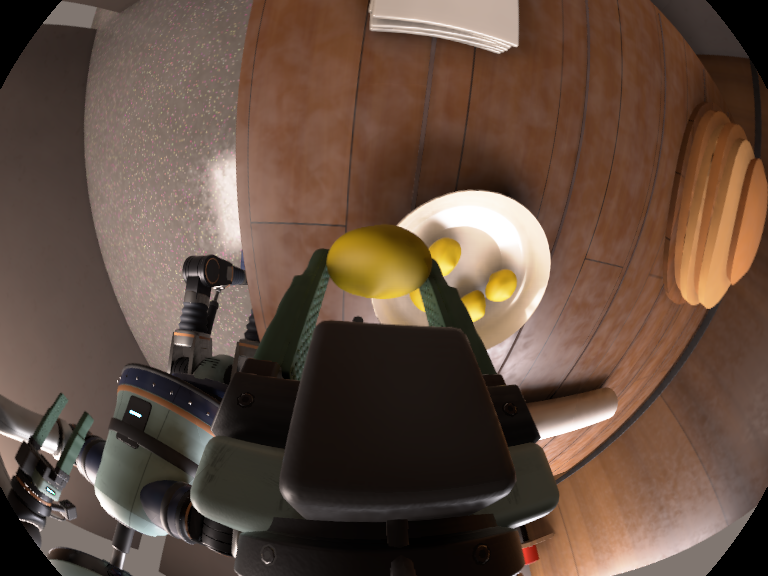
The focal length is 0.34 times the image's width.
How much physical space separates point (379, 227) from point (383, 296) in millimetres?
38

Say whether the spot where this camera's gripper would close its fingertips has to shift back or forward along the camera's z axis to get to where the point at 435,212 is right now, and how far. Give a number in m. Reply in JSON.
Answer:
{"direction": "forward", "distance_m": 0.149}

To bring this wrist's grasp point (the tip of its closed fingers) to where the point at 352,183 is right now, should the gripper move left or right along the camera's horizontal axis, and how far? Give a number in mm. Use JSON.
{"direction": "left", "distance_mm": 34}

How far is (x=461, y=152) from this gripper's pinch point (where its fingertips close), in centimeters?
22.8

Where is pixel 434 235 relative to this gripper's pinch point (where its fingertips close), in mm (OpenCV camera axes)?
(74, -56, 177)

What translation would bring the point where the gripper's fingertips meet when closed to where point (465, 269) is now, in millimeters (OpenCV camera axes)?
(127, -12, 205)

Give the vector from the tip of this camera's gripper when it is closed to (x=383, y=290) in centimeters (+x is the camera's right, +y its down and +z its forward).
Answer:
(0.5, 1.7, -3.5)

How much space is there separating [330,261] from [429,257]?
5.2cm

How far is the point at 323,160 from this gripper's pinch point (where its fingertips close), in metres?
0.205

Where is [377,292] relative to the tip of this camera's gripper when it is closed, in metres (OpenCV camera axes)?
(0.002, 0.018, -0.036)

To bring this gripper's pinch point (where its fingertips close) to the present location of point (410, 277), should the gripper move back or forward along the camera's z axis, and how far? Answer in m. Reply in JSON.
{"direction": "back", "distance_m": 0.038}

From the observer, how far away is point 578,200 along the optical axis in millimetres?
321

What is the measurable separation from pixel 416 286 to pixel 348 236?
0.044 m

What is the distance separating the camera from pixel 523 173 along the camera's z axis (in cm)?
30.5

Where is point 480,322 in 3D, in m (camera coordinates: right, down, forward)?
(0.161, 0.058, 0.412)

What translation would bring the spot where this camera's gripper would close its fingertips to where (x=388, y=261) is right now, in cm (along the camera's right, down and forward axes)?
(0.8, 0.3, -4.6)

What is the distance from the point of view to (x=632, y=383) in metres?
0.662

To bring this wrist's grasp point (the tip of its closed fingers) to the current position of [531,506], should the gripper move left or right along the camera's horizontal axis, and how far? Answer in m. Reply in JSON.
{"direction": "right", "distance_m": 0.037}

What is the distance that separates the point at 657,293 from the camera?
431 millimetres

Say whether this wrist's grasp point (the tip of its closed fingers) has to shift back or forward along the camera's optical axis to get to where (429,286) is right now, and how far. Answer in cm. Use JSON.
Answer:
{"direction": "back", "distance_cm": 3.1}
